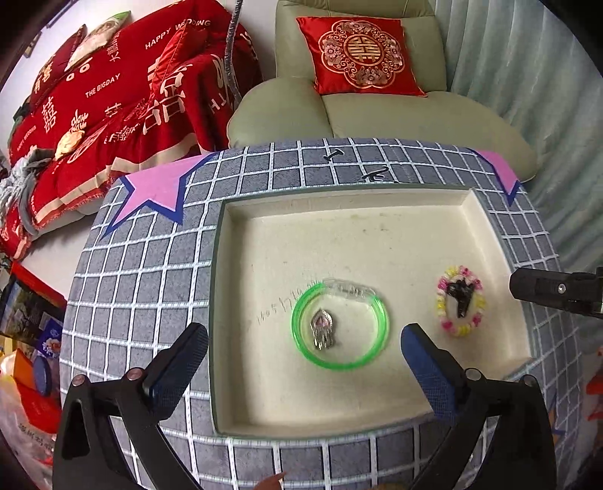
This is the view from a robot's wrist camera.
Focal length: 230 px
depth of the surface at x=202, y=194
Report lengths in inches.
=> Around 10.5 inches.
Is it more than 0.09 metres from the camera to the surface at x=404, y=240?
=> yes
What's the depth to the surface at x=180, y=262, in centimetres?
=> Roughly 22.1 centimetres from the viewpoint.
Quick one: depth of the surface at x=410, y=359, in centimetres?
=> Approximately 9.1 centimetres.
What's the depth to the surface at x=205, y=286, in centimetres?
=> Its depth is about 20.8 centimetres.
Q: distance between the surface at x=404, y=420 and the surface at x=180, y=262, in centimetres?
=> approx 24.8 centimetres
